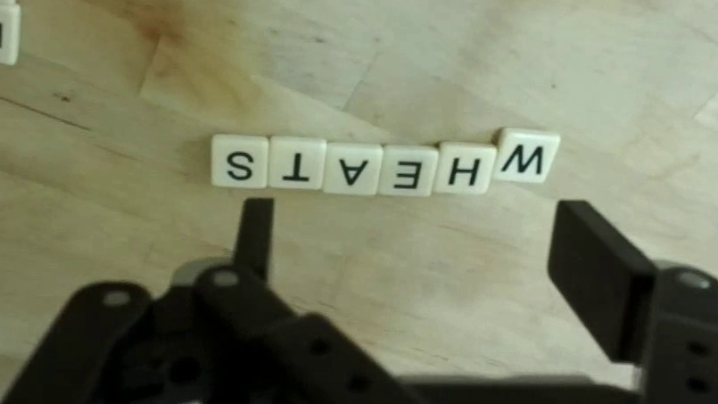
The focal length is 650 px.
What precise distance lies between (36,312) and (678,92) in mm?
243

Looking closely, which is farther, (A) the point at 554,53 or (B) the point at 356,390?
(A) the point at 554,53

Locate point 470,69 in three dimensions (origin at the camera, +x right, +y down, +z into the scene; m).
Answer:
(0.034, -0.041, 0.205)

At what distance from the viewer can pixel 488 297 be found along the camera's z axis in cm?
26.7

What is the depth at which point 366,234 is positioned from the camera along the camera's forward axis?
24.2cm

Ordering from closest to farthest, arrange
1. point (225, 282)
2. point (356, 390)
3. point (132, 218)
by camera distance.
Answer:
point (356, 390)
point (225, 282)
point (132, 218)

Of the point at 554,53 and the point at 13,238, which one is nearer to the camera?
the point at 554,53

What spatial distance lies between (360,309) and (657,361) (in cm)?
17.5

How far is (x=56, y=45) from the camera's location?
7.26 inches

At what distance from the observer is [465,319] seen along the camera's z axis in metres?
0.274

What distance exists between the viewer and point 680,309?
117 mm

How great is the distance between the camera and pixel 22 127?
200 mm

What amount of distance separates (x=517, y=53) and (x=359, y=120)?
5.2 centimetres

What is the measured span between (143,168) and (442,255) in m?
0.114

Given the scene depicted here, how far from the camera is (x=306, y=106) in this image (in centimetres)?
20.6

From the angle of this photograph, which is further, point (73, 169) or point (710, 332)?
point (73, 169)

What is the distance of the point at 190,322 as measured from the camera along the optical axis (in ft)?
0.378

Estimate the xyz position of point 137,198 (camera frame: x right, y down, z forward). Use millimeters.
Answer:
(-77, -1, 222)

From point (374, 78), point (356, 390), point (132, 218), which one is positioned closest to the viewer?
point (356, 390)

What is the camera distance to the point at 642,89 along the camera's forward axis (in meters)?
0.215

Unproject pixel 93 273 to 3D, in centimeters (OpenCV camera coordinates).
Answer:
(-10.0, 2.7, 24.0)

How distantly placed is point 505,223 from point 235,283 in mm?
147

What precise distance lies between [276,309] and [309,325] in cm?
1.1
